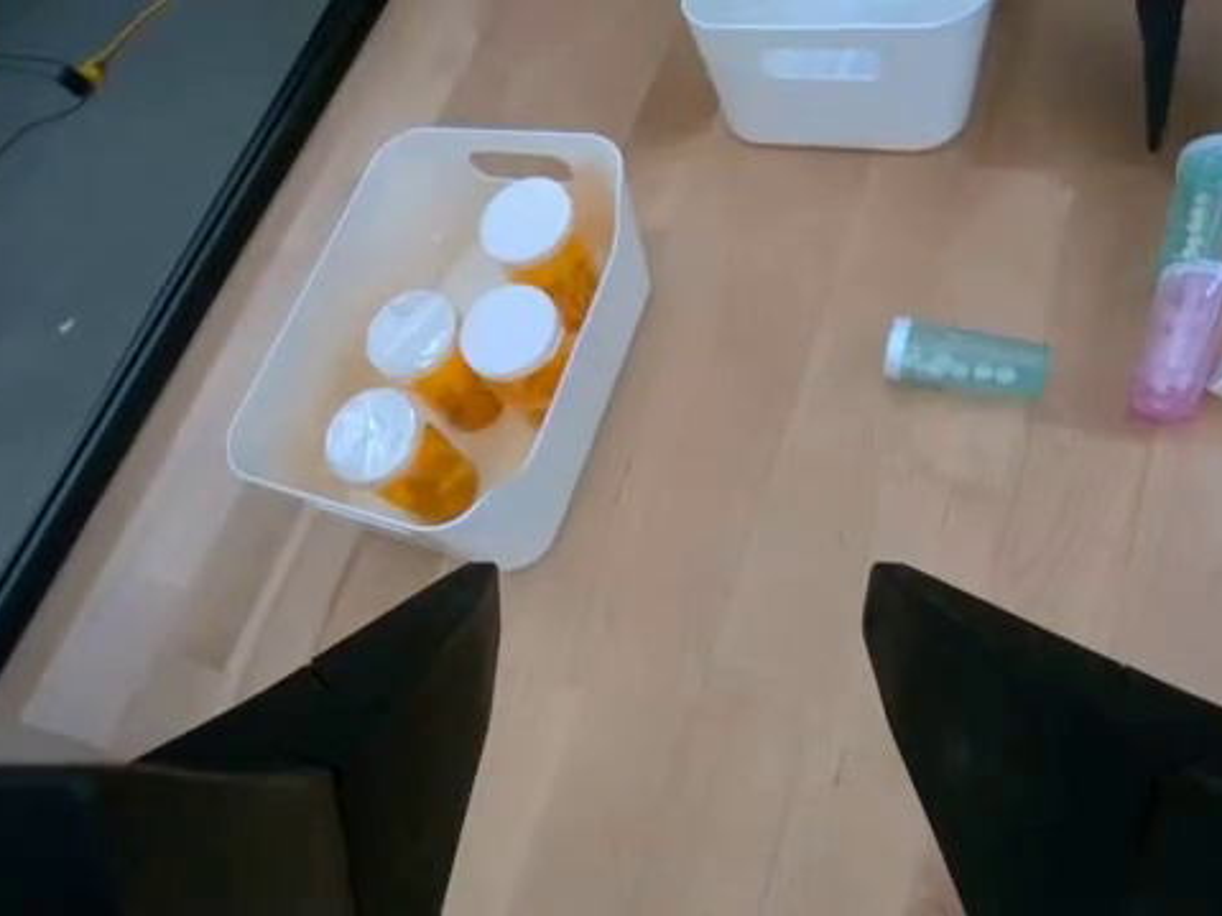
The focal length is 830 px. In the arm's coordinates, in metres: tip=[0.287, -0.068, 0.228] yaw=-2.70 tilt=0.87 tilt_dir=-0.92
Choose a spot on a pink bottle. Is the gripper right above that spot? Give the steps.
Pink bottle: pixel (1197, 284)
Going straight down, the gripper lands at: (787, 808)
Error right in the picture ~ 0.184 m
Error up in the picture ~ 0.183 m
Picture right, in the arm's axes = (cos(yaw), sin(yaw)) = (cos(-2.70), sin(-2.70)) = (-0.904, -0.427)
Picture up, in the arm's axes = (-sin(yaw), cos(yaw)) = (0.427, -0.904)
Move = error right * picture right + error up * picture up = 0.184 * (-0.904, -0.427) + 0.183 * (0.427, -0.904) = (-0.088, -0.244) m
Target = tip + move = (0.287, -0.068) + (-0.088, -0.244) = (0.199, -0.312) m
Length of the move = sqrt((-0.088)**2 + (-0.244)**2) = 0.259 m
Lined up (within 0.02 m)? 0.259 >= 0.02, so no
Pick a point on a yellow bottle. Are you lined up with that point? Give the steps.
Yellow bottle: pixel (529, 228)
Going straight down, the gripper lands at: (787, 808)
Error right in the picture ~ -0.086 m
Error up in the picture ~ 0.243 m
Picture right, in the arm's axes = (cos(yaw), sin(yaw)) = (cos(-2.70), sin(-2.70)) = (-0.904, -0.427)
Picture up, in the arm's axes = (-sin(yaw), cos(yaw)) = (0.427, -0.904)
Move = error right * picture right + error up * picture up = -0.086 * (-0.904, -0.427) + 0.243 * (0.427, -0.904) = (0.182, -0.183) m
Target = tip + move = (0.287, -0.068) + (0.182, -0.183) = (0.469, -0.251) m
Length of the move = sqrt(0.182**2 + (-0.183)**2) = 0.258 m
Lined up (within 0.02 m)? 0.258 >= 0.02, so no
